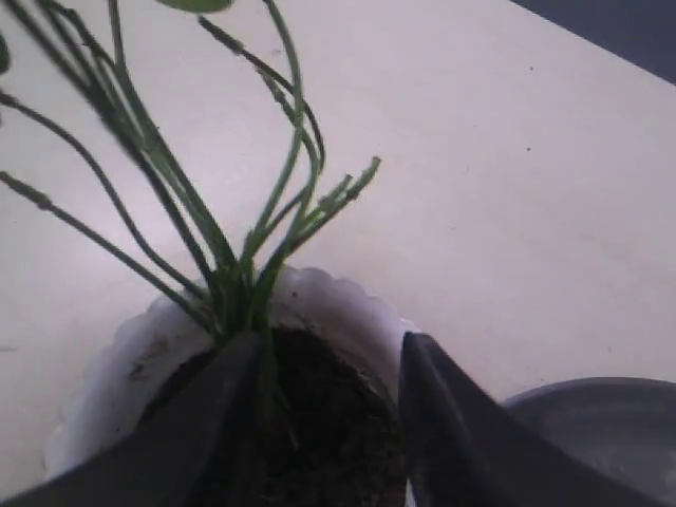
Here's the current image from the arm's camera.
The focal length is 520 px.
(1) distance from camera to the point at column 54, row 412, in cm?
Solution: 24.3
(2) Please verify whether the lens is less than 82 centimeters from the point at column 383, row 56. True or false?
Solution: True.
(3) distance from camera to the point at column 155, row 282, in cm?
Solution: 28.1
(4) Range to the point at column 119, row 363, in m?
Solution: 0.169
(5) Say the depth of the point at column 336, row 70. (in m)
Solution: 0.391
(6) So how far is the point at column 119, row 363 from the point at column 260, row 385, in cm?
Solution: 8.0
